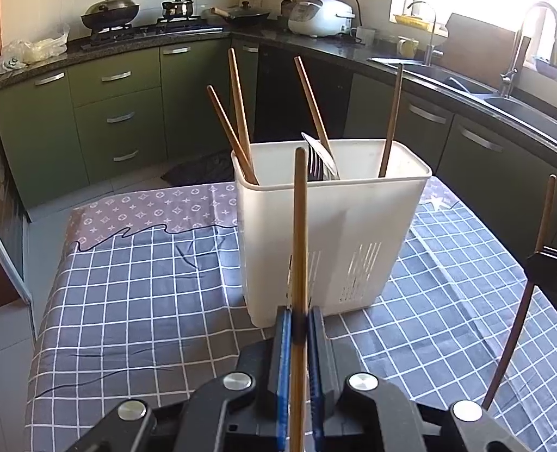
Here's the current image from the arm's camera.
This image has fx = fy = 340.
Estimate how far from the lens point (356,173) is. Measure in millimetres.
282 mm
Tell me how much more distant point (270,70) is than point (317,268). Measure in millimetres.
1171 mm
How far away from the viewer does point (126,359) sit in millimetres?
265 mm
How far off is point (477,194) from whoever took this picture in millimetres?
825 mm
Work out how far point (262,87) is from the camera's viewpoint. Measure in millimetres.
1533 mm
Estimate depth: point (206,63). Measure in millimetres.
1612 mm
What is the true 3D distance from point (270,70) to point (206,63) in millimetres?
417 mm
